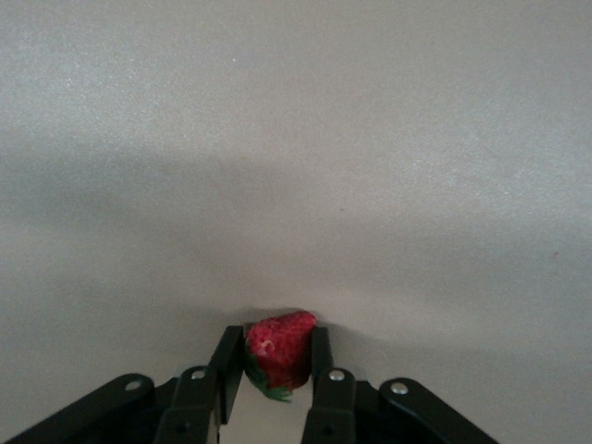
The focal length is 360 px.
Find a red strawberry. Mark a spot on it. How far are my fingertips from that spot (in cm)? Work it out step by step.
Where the fingertips would meet: pixel (276, 361), depth ≈ 16.4 cm
Red strawberry: pixel (278, 341), depth ≈ 14.0 cm
Forward = object depth - fingertip depth = 14.0 - 16.4 = -2.4 cm
Right of the fingertips ≈ 0.2 cm
Down from the fingertips ≈ -1.7 cm
Total distance = √(forward² + right² + down²) = √((-2.4)² + 0.2² + (-1.7)²) = 2.9 cm
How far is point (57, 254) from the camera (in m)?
0.16
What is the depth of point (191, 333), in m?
0.16
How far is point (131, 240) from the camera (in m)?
0.16
